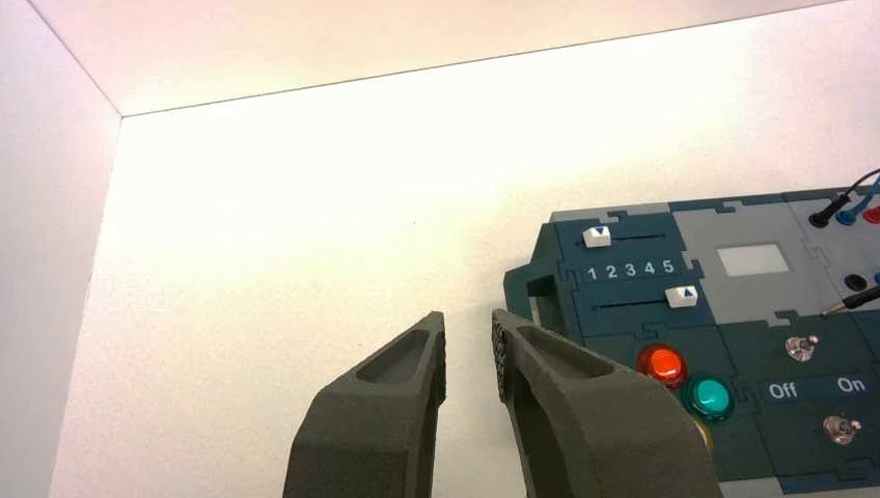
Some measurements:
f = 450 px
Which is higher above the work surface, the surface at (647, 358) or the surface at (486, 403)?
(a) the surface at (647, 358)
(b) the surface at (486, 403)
a
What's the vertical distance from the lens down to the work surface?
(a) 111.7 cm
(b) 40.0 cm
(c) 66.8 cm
b
